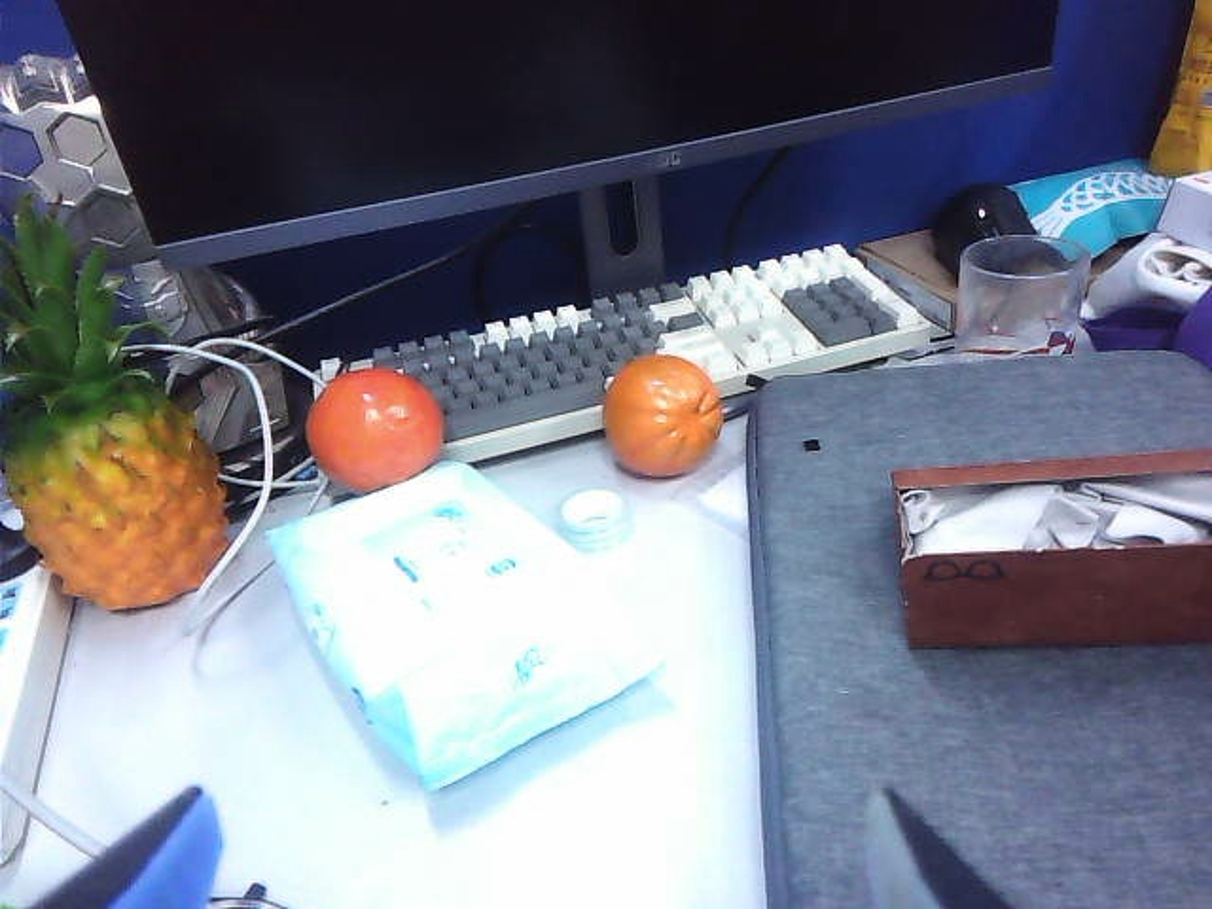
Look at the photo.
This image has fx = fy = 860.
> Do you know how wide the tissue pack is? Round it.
Roughly 13 cm.
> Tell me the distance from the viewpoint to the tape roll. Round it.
I'd estimate 50 cm.
